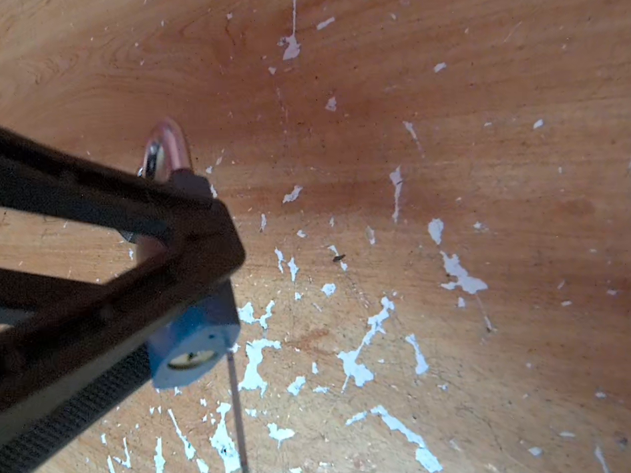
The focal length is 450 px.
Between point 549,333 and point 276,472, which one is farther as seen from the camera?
point 276,472

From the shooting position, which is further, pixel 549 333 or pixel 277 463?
pixel 277 463

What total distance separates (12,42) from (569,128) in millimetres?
495

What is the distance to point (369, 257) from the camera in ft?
0.659

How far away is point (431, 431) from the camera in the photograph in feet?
0.567

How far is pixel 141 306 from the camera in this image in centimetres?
7.1

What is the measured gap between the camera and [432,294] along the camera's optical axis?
0.185 meters

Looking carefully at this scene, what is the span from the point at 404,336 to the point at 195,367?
10.6 cm

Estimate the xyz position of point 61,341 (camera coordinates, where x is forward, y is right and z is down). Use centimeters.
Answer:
(6.0, -3.7, 1.4)

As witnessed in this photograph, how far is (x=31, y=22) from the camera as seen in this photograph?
41.9 centimetres

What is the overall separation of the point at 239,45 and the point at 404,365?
19.3 cm

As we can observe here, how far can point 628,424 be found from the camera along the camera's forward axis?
0.148m

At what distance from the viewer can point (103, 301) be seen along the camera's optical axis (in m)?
0.067

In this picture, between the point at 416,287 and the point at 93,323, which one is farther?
the point at 416,287

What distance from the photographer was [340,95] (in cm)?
22.7

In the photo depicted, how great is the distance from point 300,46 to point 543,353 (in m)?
0.178

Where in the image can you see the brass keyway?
[189,360]

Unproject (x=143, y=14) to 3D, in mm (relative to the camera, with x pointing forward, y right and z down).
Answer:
(325, -126, -149)

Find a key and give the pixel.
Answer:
(239,423)
